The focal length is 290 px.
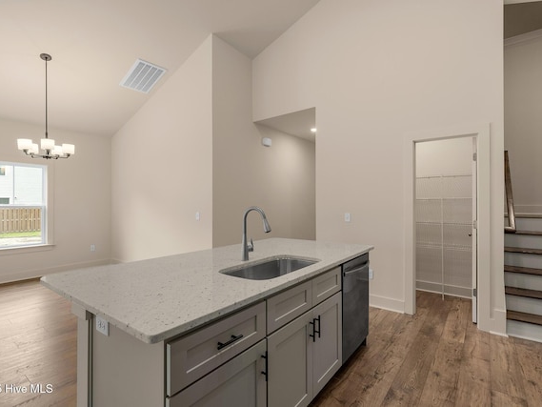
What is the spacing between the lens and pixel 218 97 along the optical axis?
4076 mm

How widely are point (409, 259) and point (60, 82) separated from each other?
206 inches

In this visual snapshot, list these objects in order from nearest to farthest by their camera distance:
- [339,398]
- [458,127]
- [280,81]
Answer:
[339,398], [458,127], [280,81]

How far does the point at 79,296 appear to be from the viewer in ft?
4.03

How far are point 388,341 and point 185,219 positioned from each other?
10.3 ft

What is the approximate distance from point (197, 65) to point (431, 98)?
10.2 feet

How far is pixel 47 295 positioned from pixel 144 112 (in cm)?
325

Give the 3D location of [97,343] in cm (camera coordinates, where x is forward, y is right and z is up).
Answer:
(130, -77, -63)

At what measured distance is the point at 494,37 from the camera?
9.38 ft

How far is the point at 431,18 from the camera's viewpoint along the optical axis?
3.24 m

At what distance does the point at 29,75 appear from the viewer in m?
3.91

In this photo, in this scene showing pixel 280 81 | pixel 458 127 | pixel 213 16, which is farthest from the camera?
pixel 280 81

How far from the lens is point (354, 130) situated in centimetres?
371

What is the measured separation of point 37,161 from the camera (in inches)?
200

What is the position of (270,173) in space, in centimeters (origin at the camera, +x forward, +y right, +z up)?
(495, -2, 50)

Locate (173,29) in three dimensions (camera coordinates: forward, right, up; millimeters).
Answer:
(3721, -1245, 2234)

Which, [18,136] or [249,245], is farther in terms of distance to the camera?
[18,136]

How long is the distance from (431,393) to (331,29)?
13.6 ft

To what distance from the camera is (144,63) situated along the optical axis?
416cm

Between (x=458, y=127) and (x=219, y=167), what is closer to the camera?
(x=458, y=127)

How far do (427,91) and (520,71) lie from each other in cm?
240

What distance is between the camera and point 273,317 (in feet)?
4.67

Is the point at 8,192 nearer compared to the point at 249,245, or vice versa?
the point at 249,245
